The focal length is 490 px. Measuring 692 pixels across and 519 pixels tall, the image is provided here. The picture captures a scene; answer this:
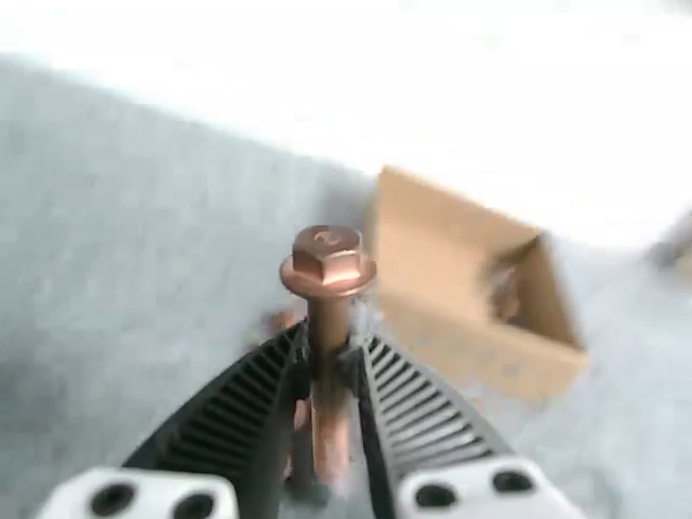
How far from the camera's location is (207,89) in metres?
0.423

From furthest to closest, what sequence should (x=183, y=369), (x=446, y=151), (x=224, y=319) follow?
(x=446, y=151) > (x=224, y=319) > (x=183, y=369)

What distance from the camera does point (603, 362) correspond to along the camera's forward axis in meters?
0.381

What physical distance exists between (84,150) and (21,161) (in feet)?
0.134

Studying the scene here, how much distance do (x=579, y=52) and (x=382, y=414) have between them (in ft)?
1.373

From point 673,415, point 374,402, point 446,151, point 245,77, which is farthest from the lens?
point 446,151

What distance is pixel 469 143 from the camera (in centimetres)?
46.5

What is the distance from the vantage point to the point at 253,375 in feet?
0.347

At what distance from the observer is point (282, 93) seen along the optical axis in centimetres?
42.9

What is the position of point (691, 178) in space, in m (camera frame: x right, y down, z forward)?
(0.347, -0.080, 0.491)

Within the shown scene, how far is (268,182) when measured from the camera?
39.3cm

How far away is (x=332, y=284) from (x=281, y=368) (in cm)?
2.3

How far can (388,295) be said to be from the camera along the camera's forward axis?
11.23 inches

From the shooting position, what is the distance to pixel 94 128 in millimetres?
361

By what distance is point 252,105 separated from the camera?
0.435 meters

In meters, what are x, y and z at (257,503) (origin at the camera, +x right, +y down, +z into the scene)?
(-0.014, 0.040, 0.079)

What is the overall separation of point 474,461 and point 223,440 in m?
0.043

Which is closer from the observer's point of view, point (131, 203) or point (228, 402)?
point (228, 402)

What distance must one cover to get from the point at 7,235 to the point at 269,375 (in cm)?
23.7

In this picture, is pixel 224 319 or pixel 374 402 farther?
pixel 224 319

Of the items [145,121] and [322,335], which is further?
[145,121]

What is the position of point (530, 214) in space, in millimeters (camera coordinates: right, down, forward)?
(197, -47, 524)

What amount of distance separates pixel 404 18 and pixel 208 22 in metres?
0.156
